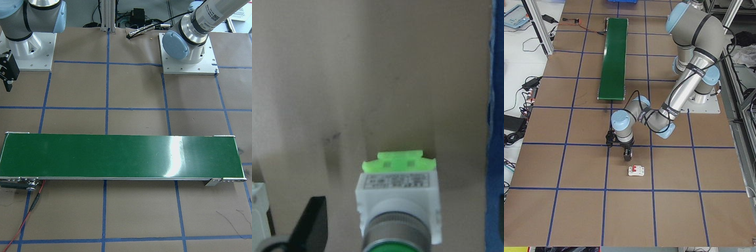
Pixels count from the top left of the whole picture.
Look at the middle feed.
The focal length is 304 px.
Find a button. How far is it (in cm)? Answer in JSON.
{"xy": [399, 206], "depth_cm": 12.6}
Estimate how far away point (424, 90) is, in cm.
15.2
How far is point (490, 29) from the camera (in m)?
0.140
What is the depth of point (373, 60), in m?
0.149
